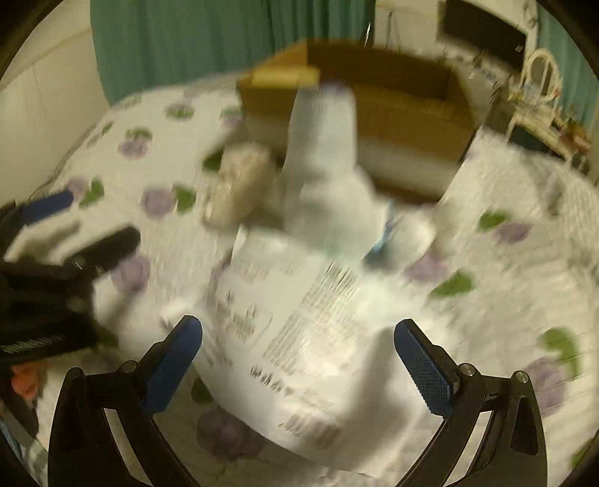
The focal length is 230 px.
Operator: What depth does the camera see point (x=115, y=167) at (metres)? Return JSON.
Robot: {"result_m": 0.207}
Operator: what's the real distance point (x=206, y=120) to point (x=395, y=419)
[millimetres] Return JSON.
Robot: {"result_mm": 403}
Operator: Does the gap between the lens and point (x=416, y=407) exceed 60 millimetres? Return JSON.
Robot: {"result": true}
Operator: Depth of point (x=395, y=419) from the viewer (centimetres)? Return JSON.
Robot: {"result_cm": 8.9}
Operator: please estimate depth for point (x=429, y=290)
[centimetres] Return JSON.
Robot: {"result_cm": 16.2}
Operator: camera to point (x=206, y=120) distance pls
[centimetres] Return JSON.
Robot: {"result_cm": 29.4}
